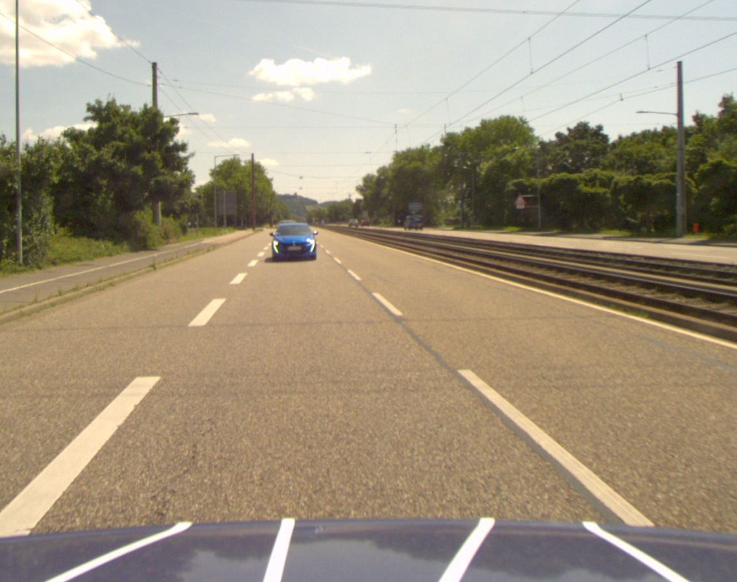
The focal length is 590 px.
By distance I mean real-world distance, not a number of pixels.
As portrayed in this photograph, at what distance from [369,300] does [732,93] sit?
197ft

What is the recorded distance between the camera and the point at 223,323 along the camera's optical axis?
9431 mm

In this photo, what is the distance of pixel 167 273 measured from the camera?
19.1 m

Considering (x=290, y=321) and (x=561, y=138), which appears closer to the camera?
(x=290, y=321)

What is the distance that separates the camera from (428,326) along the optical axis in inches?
360

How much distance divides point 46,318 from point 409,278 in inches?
359

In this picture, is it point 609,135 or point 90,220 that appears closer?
point 90,220

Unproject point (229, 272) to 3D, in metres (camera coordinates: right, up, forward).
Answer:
(-4.61, 0.59, 18.71)

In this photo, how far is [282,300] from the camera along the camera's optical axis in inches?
479

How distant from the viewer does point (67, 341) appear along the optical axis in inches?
325

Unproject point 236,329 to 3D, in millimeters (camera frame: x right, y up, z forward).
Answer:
(-2109, -591, 9040)

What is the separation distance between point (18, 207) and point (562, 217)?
54478mm

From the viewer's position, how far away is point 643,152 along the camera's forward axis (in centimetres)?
6741

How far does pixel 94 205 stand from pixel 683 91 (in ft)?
122

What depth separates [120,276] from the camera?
55.0 ft

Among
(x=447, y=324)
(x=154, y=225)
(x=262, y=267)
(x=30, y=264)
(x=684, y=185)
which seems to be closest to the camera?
(x=447, y=324)

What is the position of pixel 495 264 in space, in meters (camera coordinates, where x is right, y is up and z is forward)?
(4.24, 1.00, 21.42)

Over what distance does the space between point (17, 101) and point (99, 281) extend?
5.93 m

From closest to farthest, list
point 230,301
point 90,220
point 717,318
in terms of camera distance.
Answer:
point 717,318, point 230,301, point 90,220

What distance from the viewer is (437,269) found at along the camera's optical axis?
18.4 meters

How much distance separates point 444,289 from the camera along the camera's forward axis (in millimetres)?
13748

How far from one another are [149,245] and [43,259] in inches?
523
